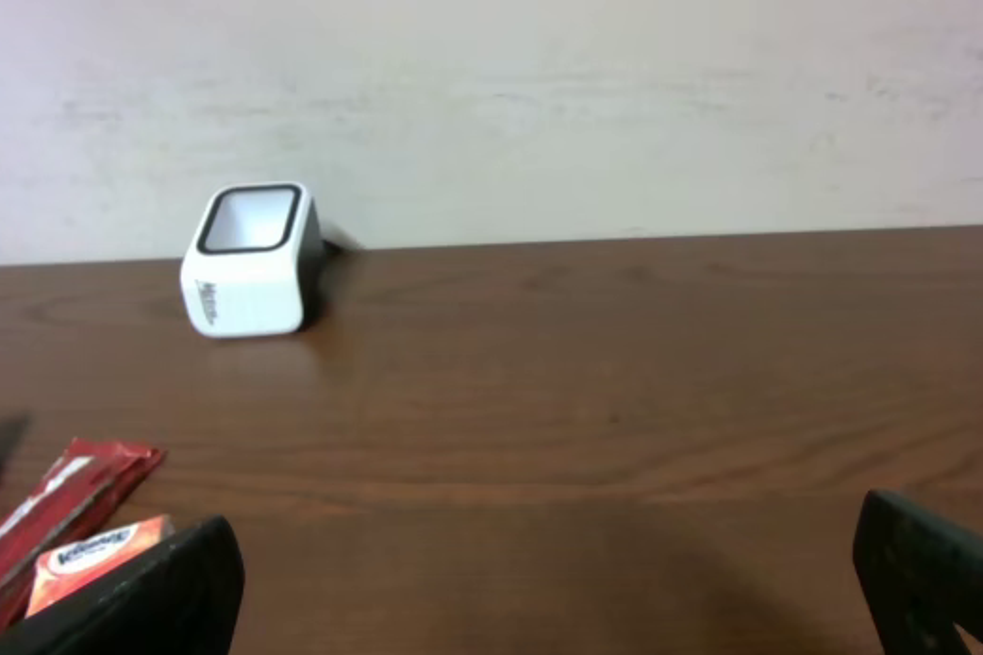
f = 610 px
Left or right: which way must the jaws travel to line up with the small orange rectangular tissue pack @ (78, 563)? left
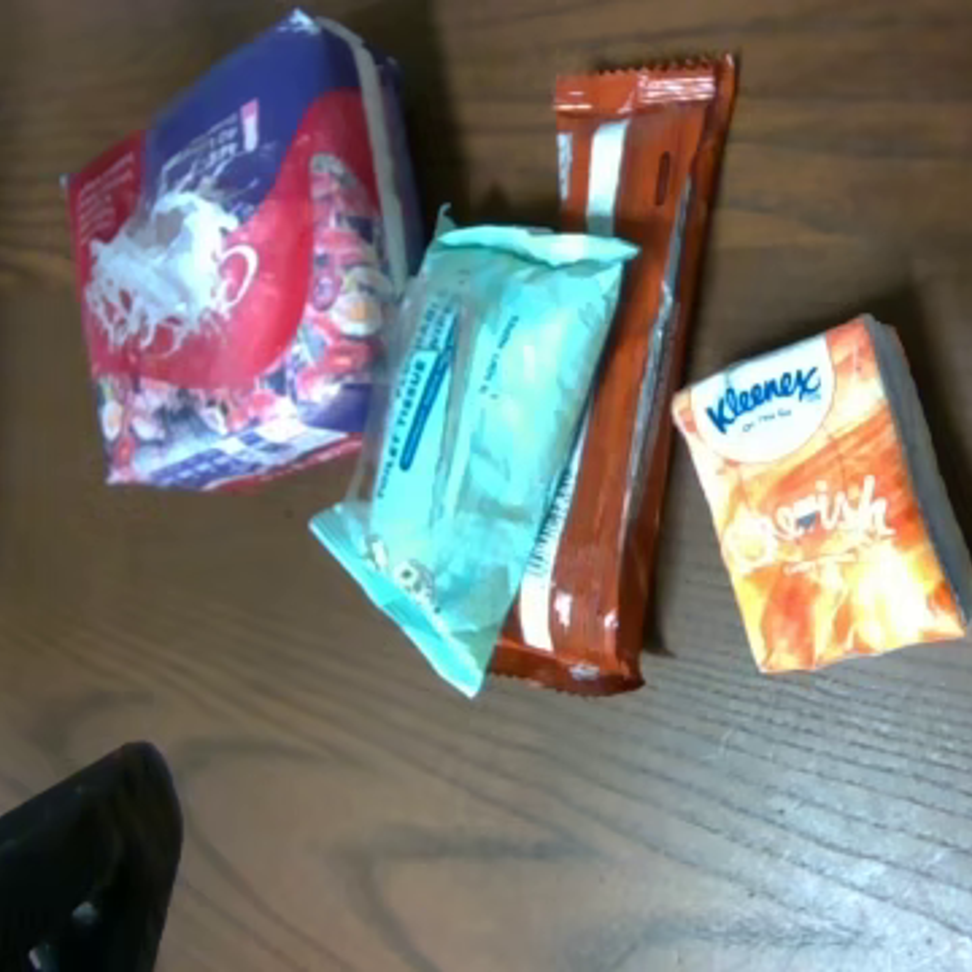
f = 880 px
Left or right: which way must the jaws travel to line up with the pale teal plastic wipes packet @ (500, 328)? left
